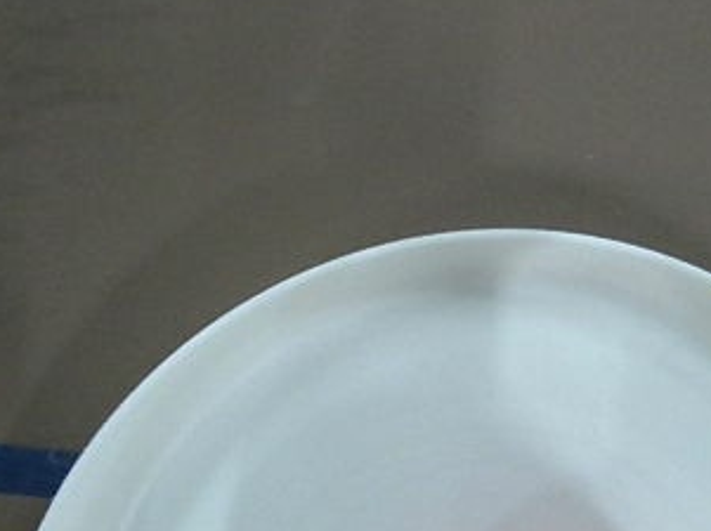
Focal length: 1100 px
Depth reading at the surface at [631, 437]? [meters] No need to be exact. 0.22 metres.
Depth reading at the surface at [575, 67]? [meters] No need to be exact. 0.22 metres.
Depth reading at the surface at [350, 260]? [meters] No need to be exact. 0.20 metres.
